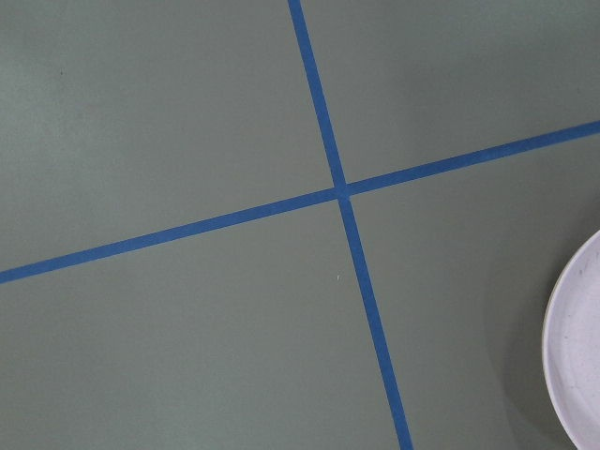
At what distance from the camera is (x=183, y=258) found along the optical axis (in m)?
0.365

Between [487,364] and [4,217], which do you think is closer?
[487,364]

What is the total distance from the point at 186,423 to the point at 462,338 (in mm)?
237

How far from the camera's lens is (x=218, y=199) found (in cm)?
36.5

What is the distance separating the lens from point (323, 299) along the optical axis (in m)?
0.358

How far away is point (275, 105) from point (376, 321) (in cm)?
19.7

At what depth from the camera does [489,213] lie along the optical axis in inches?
13.89

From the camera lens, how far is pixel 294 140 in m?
0.363

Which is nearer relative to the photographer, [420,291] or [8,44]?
[420,291]

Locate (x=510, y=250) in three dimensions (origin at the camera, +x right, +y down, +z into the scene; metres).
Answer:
(0.169, 0.019, 0.351)

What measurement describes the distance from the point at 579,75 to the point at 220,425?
41.0cm

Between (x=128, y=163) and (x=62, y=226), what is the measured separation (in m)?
0.078

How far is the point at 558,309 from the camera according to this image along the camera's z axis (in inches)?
13.31

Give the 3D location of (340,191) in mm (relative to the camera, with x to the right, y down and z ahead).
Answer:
(33, -30, 360)

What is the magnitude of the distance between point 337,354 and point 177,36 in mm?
300

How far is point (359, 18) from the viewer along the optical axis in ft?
1.194

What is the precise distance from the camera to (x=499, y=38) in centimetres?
35.7

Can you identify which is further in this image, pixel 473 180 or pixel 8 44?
pixel 8 44

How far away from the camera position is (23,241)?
1.224 feet

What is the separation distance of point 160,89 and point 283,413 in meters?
0.290

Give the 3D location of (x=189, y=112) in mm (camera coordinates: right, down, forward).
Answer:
(-94, -98, 369)
